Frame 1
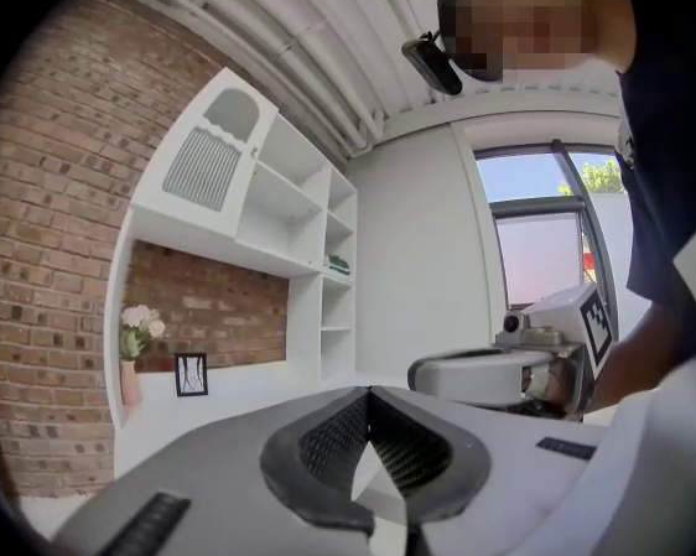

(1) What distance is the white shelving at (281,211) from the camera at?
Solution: around 38.5 inches
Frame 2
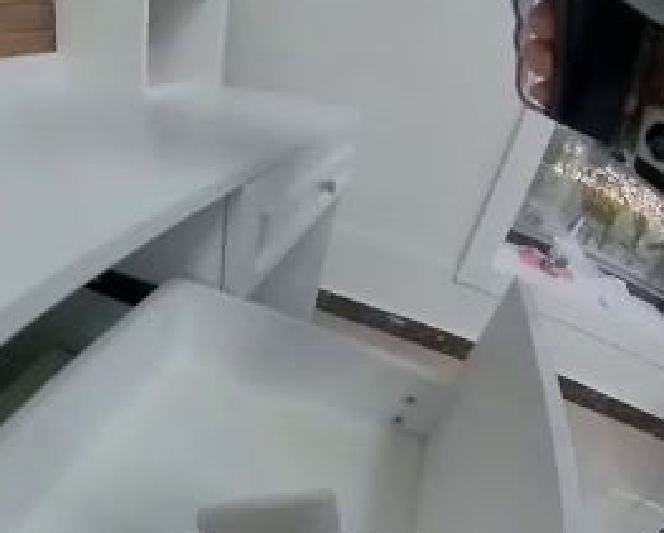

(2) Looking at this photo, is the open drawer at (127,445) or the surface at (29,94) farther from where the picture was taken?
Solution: the surface at (29,94)
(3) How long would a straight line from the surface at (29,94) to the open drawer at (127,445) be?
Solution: around 27.8 inches
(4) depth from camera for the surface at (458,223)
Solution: around 47.8 inches
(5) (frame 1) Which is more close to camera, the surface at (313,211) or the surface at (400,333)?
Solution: the surface at (313,211)
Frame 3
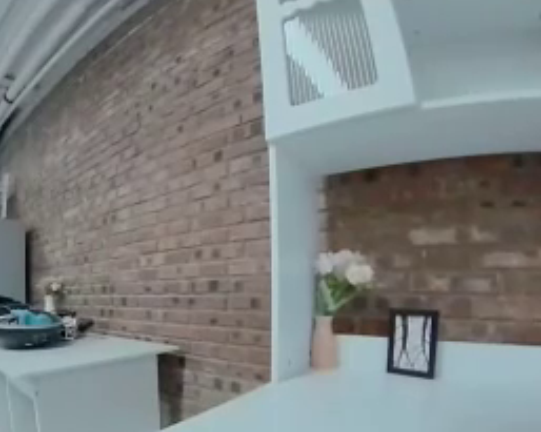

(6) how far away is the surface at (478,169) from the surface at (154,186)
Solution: around 48.1 inches
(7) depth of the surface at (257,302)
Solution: around 41.3 inches
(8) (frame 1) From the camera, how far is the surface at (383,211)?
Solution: around 58.8 inches
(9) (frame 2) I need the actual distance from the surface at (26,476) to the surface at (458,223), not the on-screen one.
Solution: around 48.4 inches
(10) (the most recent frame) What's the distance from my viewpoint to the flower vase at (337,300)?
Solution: around 30.7 inches
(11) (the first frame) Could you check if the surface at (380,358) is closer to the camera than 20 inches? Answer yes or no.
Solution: no
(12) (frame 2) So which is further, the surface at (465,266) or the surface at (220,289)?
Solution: the surface at (465,266)
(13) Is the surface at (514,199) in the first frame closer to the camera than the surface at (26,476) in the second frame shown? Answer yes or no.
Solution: no
